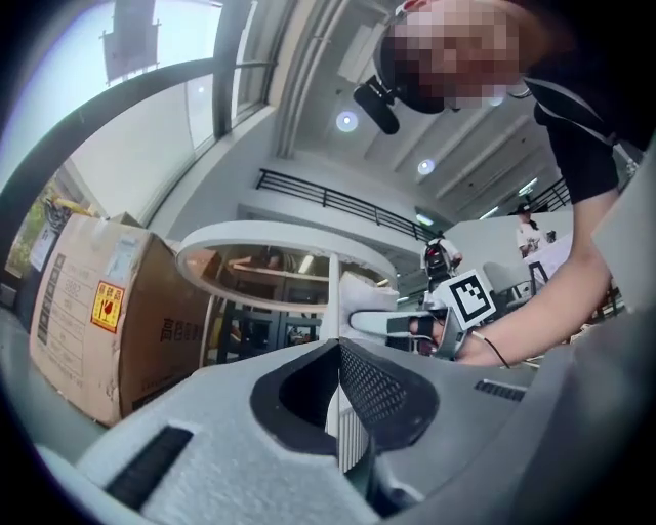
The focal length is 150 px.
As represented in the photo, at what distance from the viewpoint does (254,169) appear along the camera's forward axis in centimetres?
281.0

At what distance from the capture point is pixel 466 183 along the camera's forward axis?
5.030 m

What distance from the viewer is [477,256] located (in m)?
3.557

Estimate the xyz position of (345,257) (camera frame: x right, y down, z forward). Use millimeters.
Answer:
(18, -7, 204)

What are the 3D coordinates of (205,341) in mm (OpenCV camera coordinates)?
(-421, 260, 397)

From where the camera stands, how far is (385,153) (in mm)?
4802

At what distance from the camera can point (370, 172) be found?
189.93 inches

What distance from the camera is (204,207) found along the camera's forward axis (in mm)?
1409

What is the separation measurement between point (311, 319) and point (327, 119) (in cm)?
524.6

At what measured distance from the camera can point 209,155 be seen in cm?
133.5

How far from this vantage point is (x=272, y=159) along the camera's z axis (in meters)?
3.551

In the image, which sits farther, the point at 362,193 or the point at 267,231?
the point at 362,193

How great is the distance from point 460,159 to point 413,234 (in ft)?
12.994

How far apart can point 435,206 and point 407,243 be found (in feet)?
12.320

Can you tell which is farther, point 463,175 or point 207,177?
point 463,175

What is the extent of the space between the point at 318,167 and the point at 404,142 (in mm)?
3263

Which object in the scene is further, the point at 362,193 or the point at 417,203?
the point at 417,203

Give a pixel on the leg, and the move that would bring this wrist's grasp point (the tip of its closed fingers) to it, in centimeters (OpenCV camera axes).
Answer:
(333,293), offset (-0.7, -1.8, 6.7)
